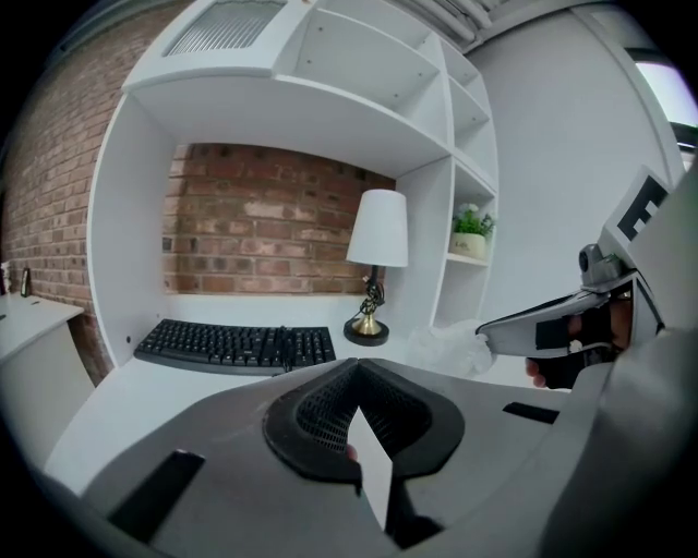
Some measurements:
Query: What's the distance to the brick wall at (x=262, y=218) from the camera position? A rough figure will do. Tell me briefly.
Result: Roughly 44 cm from the viewpoint.
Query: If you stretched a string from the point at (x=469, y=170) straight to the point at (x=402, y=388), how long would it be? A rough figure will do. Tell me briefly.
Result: approx 53 cm
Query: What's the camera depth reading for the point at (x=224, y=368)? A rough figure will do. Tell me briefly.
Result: 22 cm from the camera.
